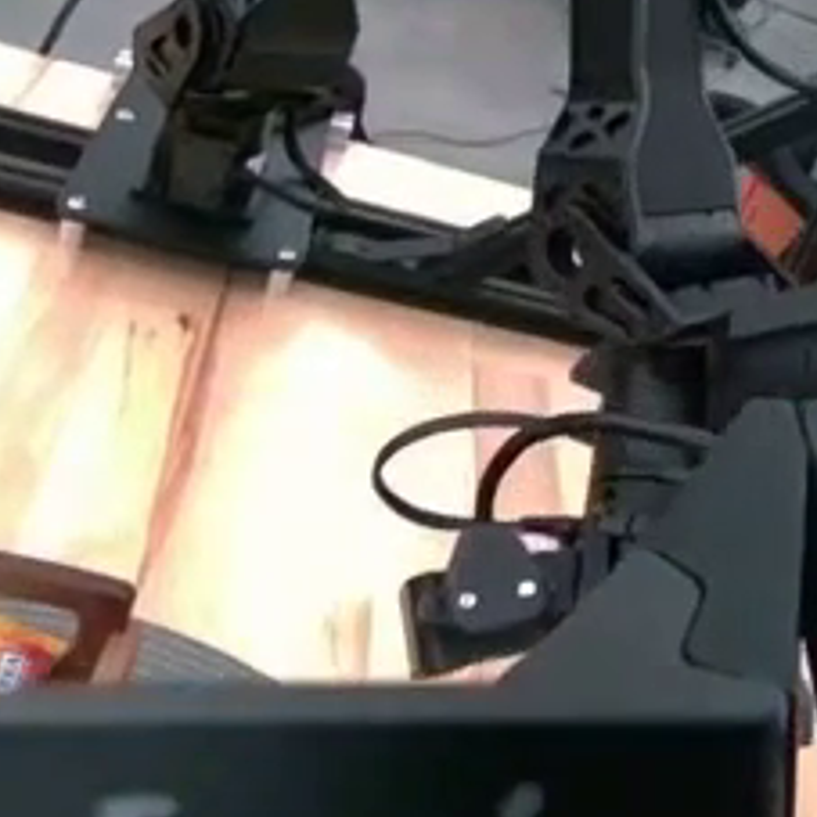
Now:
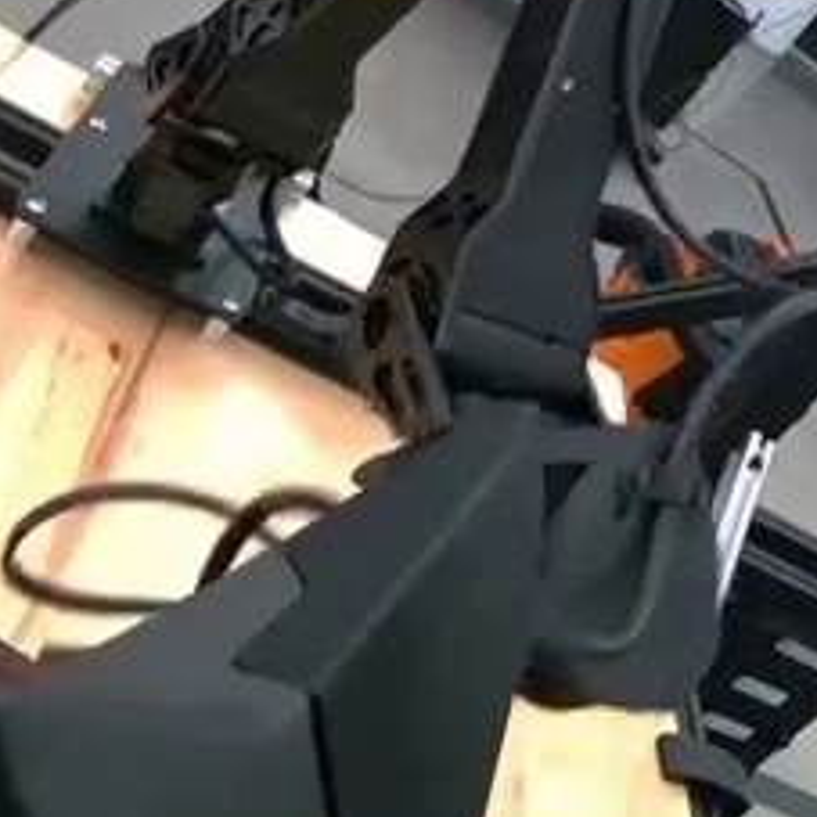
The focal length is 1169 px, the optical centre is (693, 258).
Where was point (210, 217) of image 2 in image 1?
[245, 174]
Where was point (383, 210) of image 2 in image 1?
[489, 153]
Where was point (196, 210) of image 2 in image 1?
[226, 169]
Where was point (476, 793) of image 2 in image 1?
on the gripper
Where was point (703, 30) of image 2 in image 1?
out of view
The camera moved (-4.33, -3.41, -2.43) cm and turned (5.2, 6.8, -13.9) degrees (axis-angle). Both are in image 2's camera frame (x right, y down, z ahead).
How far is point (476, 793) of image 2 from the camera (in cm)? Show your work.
In image 1: it moves with the camera, so can't triangulate
Depth by eye ≈ 8.5 cm
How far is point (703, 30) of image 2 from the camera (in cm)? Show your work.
In image 1: out of view, so can't triangulate
Depth by eye ≈ 415.2 cm
